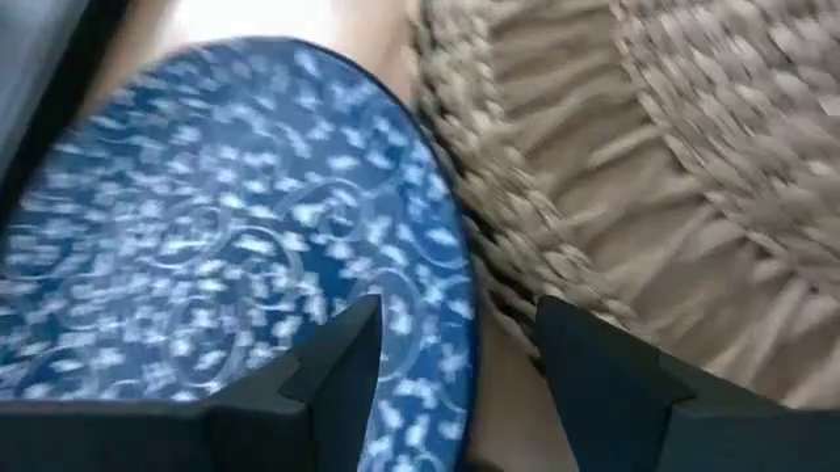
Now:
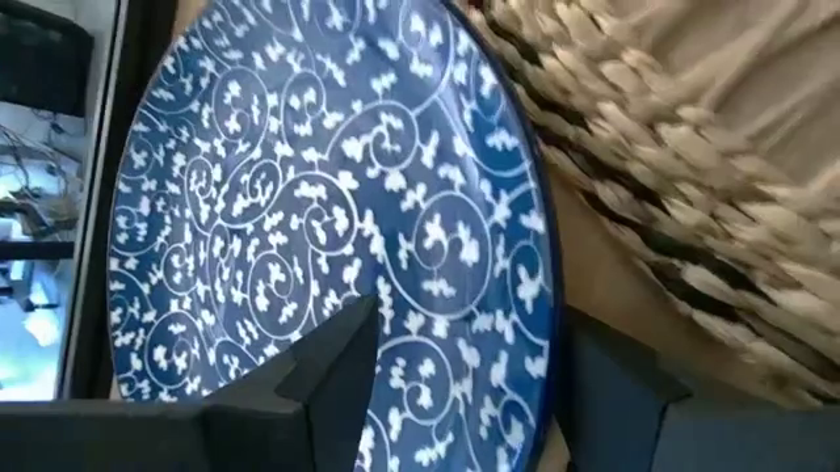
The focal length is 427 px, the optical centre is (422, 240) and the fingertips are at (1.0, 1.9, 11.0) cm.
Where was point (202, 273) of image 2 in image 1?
[112, 308]
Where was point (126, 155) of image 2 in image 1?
[41, 172]
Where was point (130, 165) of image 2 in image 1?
[43, 184]
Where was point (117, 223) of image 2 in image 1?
[10, 243]
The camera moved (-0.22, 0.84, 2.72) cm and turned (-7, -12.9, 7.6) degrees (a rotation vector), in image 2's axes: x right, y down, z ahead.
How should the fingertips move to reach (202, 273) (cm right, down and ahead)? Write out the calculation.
Same point in image 1: (112, 308)
Lens distortion: too large to triangulate
Depth by eye ≈ 18.0 cm
Right of the camera = (x - centre x) * depth / focal length = (202 - 422) * 18.0 / 427 = -9.3 cm
Down from the camera = (y - centre y) * depth / focal length = (273 - 240) * 18.0 / 427 = 1.4 cm
From the fingertips = (right, down, depth) - fingertips = (-9.3, 1.4, 18.0) - (1.0, 1.9, 11.0) = (-10.3, -0.5, 7.0) cm
Between the fingers? no
